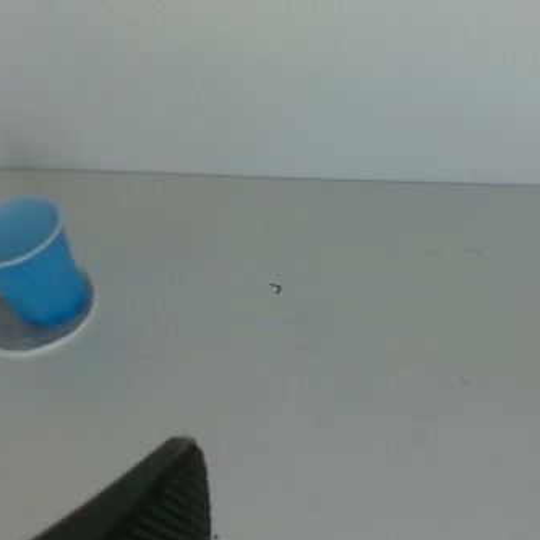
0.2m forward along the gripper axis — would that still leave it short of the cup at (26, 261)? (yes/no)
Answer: yes
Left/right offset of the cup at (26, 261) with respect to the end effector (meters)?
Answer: left 0.244m
